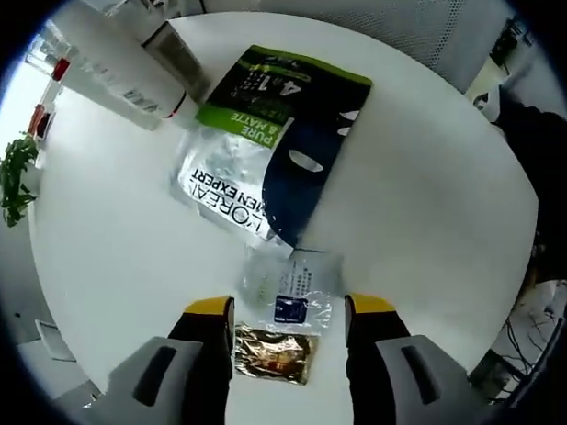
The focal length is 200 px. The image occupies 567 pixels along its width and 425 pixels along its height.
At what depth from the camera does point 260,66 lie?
132 mm

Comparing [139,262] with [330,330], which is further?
[139,262]

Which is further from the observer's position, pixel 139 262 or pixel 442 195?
pixel 139 262

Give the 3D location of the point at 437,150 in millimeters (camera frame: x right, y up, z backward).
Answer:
(123, 49, -113)

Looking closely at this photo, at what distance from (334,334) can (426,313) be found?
0.263ft

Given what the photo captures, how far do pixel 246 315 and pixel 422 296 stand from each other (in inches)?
5.34

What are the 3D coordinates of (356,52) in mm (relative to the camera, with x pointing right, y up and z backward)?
(66, 147, -124)

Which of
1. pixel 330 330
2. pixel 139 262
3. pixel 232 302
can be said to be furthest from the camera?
pixel 139 262

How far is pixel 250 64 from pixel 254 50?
0.023 meters

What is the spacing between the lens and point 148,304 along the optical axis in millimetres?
140

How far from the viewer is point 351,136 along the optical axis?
0.122 metres

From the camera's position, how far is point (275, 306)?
4.93 inches

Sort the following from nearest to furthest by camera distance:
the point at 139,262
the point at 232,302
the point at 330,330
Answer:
the point at 232,302
the point at 330,330
the point at 139,262

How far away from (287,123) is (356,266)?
4.26 inches

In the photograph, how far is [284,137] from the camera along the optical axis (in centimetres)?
12.5

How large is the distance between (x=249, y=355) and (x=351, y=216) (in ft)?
0.448

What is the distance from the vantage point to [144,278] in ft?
0.463

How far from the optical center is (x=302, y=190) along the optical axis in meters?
0.124

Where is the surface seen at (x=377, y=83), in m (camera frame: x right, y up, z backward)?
(0.077, 0.106, -0.121)

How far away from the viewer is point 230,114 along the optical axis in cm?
13.1

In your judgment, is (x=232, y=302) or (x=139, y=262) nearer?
(x=232, y=302)

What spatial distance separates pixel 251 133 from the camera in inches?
5.03

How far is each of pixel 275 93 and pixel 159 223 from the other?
14.1cm
